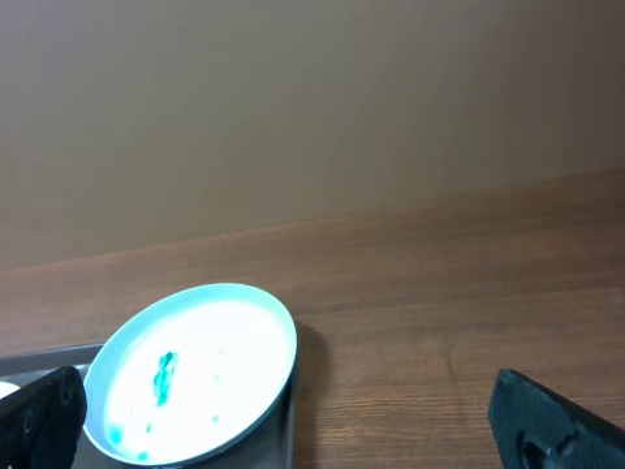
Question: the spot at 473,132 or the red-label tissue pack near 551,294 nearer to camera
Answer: No red-label tissue pack visible

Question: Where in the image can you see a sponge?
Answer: Not in this picture

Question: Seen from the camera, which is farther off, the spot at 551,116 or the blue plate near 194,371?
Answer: The spot at 551,116

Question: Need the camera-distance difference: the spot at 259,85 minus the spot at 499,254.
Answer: 3.4 in

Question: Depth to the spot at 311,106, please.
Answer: 22.2 in

